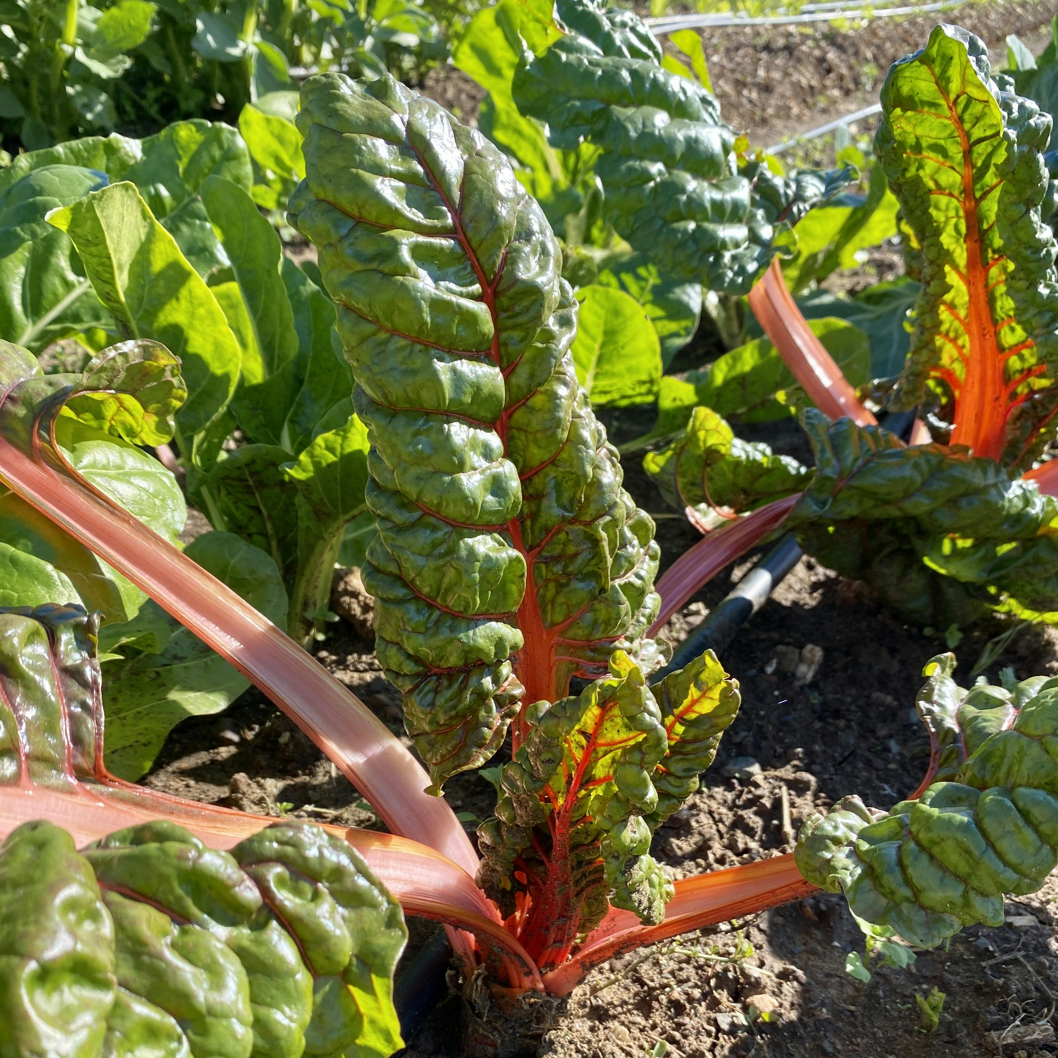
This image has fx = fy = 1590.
Camera-to-large green chard leaf at 466,418 range?
[1] 0.622 meters [2] 1.363 meters
Answer:
1
ok so the spot at 479,493 and the spot at 911,602, which one is further away from the camera in this shot
[1] the spot at 479,493 [2] the spot at 911,602
Answer:
2
what is distance of the leafy green plant in background at 223,343 to the camera
[1] 0.391 meters [2] 0.791 meters
Answer:
2
